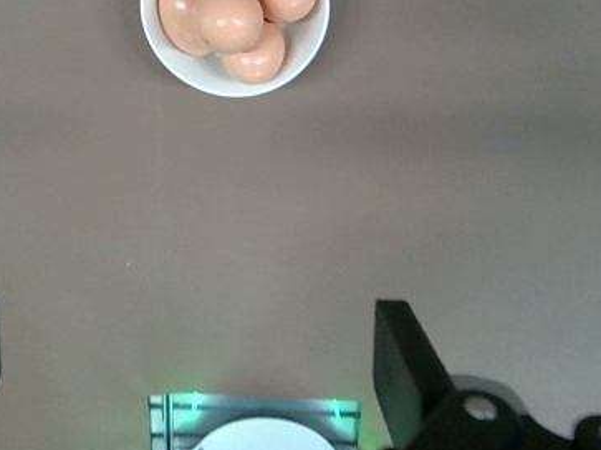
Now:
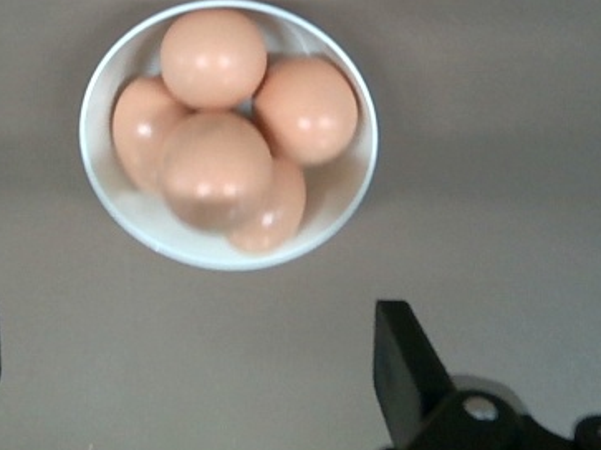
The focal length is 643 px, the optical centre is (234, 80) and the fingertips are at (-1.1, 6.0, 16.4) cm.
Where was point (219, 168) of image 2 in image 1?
[230, 9]
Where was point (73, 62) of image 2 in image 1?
out of view
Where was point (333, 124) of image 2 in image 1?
out of view
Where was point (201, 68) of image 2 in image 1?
out of view
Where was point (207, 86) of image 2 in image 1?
out of view
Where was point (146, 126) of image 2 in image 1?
[181, 2]
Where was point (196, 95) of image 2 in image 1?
out of view
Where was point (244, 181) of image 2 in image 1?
[246, 18]
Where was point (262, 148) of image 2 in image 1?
[257, 4]
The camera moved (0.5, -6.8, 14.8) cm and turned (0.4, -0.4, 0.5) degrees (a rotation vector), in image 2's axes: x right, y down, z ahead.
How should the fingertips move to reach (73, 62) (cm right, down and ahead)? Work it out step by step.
In image 1: out of view, so can't triangulate
Depth by eye ≈ 29.6 cm
Right of the camera = (x - centre x) * depth / focal length = (73 - 234) * 29.6 / 643 = -7.4 cm
Down from the camera = (y - centre y) * depth / focal length = (62 - 80) * 29.6 / 643 = -0.8 cm
From the fingertips = (right, down, depth) - fingertips = (-7.4, -0.8, 29.6) - (-1.1, 6.0, 16.4) = (-6.3, -6.8, 13.2) cm
Would closing now pinch that exact spot? no
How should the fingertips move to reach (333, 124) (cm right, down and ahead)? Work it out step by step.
In image 1: out of view, so can't triangulate
Depth by eye ≈ 24.6 cm
Right of the camera = (x - centre x) * depth / focal length = (333 - 234) * 24.6 / 643 = 3.8 cm
Down from the camera = (y - centre y) * depth / focal length = (124 - 80) * 24.6 / 643 = 1.7 cm
From the fingertips = (right, down, depth) - fingertips = (3.8, 1.7, 24.6) - (-1.1, 6.0, 16.4) = (4.9, -4.3, 8.2) cm
Would closing now pinch that exact spot? no
